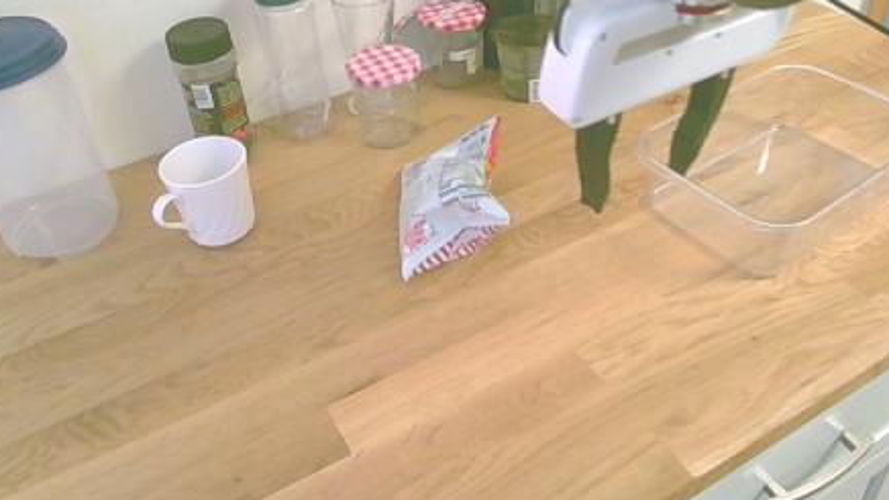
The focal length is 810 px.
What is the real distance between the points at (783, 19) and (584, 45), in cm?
18.2
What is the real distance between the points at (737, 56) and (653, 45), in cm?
8.8
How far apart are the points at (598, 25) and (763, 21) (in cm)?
15.6
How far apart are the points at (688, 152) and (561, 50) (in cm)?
18.5
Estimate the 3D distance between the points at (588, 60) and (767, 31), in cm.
16.6
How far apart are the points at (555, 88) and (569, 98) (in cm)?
1.3
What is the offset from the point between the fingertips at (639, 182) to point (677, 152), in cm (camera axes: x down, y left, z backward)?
-2.4, -3.3, -1.1
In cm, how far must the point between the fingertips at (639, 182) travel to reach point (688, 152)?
4.4
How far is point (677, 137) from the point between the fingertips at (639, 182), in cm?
4.7
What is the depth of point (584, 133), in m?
0.554
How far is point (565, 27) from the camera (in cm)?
46.8
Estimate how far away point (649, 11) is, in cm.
47.7
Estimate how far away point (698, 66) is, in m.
0.536
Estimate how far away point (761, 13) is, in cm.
54.2
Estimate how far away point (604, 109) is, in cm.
50.7
